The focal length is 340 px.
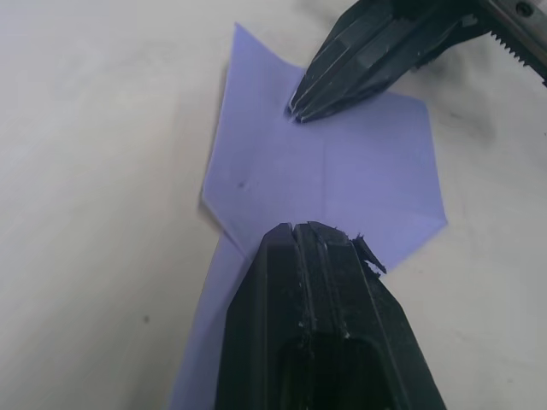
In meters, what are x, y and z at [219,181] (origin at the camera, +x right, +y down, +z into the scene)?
(-0.017, -0.007, 0.106)

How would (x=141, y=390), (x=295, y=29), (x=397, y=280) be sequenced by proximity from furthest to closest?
(x=295, y=29)
(x=397, y=280)
(x=141, y=390)

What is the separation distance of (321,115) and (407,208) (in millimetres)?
47

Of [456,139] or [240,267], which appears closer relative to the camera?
[240,267]

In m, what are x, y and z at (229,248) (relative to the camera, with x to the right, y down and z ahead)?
(-0.013, 0.013, 0.096)

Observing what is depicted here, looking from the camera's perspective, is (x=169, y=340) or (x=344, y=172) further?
(x=344, y=172)

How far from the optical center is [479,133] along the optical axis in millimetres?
153

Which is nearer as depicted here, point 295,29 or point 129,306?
point 129,306

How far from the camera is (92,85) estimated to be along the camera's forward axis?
0.389 ft

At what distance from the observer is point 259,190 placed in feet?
0.353

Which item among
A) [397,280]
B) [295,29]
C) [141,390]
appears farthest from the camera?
[295,29]

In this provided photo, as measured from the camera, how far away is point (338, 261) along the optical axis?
0.068 metres

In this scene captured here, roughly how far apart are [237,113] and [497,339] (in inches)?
4.60

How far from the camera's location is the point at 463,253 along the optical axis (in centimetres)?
12.1

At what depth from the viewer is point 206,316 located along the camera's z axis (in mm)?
87

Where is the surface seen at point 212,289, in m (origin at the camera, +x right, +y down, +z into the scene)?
(-0.017, 0.023, 0.090)

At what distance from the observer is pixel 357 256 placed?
2.74 inches

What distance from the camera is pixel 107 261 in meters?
0.091

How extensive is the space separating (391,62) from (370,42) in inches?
0.42

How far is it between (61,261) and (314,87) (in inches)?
3.88

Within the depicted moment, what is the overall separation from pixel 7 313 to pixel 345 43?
132 millimetres

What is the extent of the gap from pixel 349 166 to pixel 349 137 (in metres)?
0.014

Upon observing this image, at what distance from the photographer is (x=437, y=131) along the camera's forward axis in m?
0.147
